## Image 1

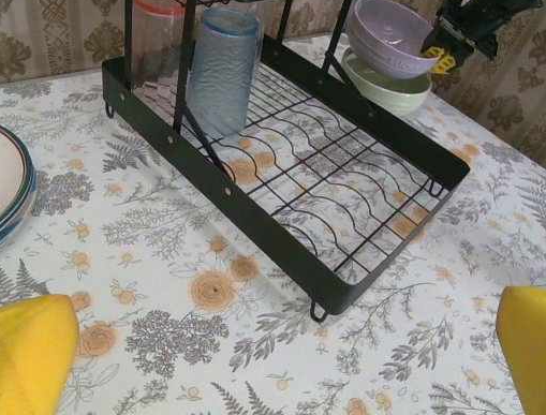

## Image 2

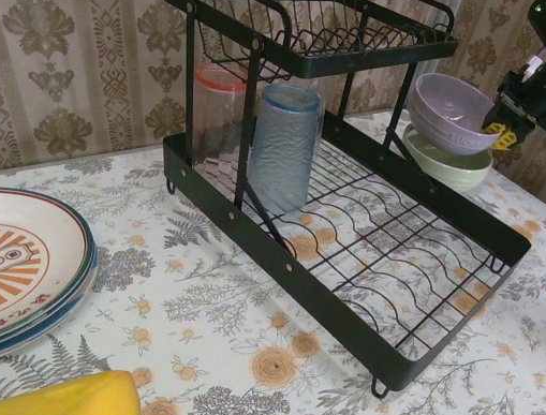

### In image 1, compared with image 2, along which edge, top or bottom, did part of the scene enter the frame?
bottom

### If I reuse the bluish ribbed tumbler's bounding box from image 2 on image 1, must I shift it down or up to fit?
up

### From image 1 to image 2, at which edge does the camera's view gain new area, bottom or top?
top

